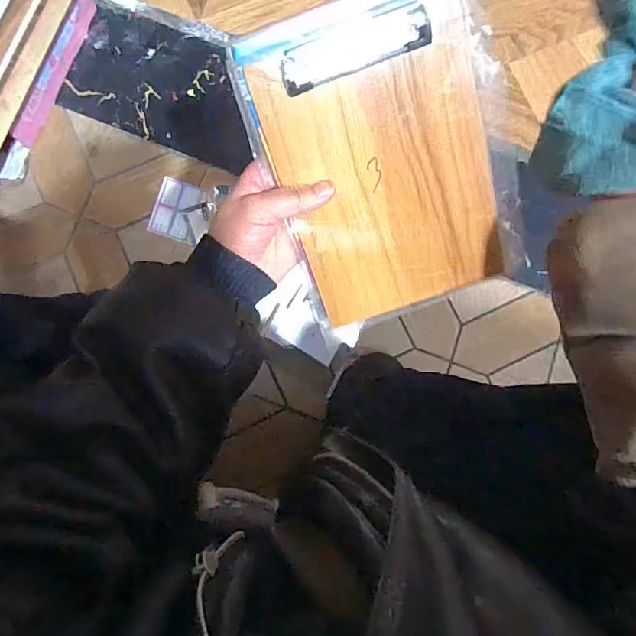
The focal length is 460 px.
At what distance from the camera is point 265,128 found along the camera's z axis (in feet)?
0.993

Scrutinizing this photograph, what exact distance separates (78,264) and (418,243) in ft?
1.627

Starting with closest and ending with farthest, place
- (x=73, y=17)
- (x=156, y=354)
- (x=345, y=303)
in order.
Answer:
(x=156, y=354) → (x=345, y=303) → (x=73, y=17)

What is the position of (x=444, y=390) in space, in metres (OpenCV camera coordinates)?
(0.171, 0.094, 0.719)

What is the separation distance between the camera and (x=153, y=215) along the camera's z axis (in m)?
0.644

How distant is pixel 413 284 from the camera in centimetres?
38.6

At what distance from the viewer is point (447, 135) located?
1.079 ft

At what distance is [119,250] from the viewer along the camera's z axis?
0.633 metres

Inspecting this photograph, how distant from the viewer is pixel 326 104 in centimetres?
30.3

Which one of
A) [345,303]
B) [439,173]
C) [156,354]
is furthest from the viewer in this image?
[345,303]

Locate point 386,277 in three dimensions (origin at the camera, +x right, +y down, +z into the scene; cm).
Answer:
(5.1, -3.5, 37.8)

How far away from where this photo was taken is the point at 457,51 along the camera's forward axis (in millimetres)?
299

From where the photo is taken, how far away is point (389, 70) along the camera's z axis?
0.298 m

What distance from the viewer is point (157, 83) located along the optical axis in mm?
637

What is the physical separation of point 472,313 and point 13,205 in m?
0.691

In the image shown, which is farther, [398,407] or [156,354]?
[398,407]

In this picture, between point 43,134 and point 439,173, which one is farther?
point 43,134

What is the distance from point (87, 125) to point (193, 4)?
256 millimetres

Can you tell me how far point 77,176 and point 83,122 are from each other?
0.267 ft

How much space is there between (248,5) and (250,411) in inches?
24.21

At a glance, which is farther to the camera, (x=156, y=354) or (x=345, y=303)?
(x=345, y=303)

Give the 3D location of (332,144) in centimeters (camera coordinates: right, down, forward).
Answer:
(0.9, -12.3, 31.8)

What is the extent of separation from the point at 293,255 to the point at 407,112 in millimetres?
130
